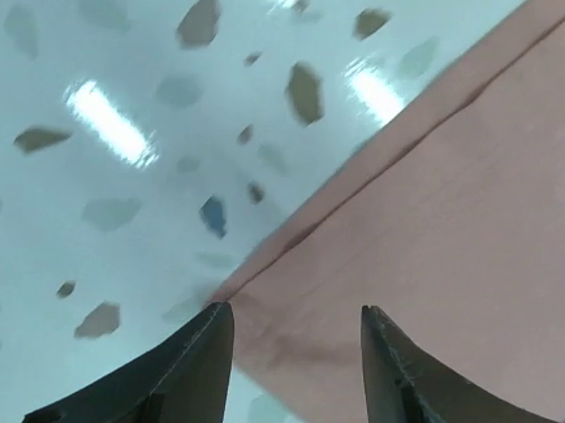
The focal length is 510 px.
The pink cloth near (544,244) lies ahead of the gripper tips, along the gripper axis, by 0.055 m.
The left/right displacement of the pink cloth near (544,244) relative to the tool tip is 0.100 m right.
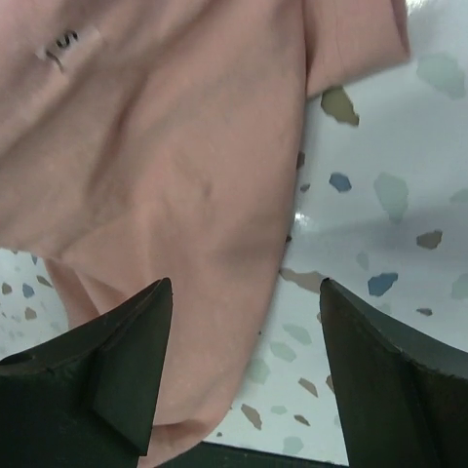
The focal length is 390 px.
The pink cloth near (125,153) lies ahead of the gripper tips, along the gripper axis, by 0.070 m.
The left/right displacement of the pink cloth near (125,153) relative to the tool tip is 0.059 m left.
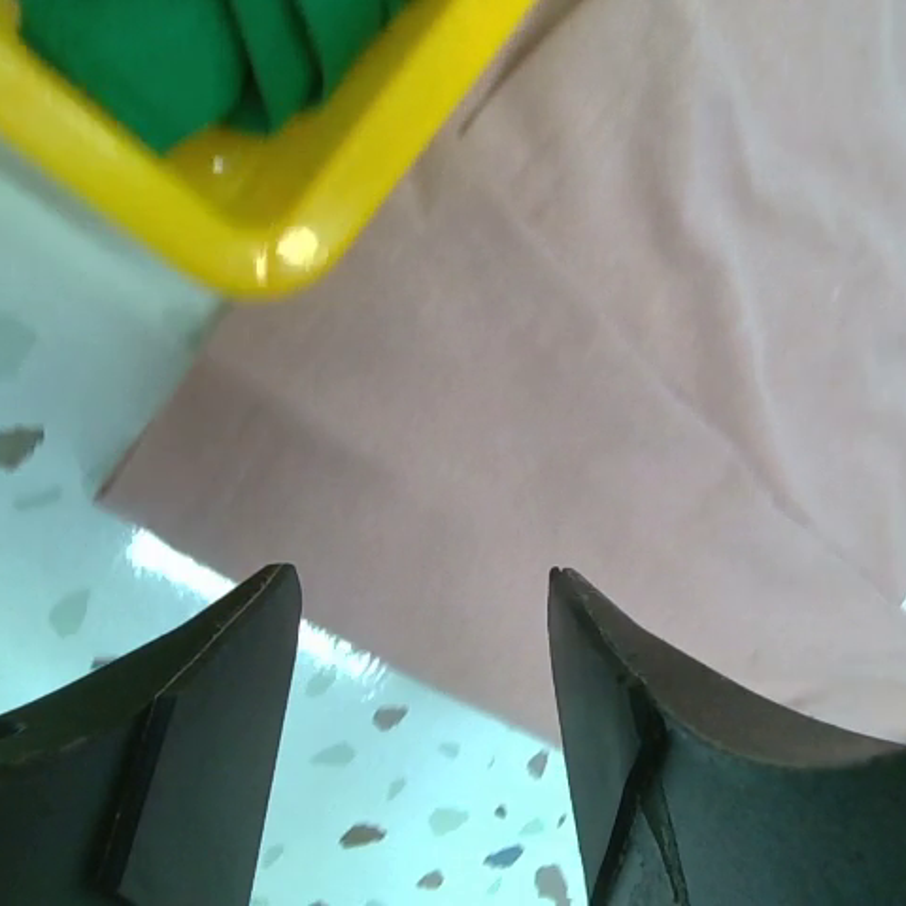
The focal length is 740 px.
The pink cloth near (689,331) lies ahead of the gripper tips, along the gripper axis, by 0.111 m.
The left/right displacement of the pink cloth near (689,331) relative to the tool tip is 0.084 m right.
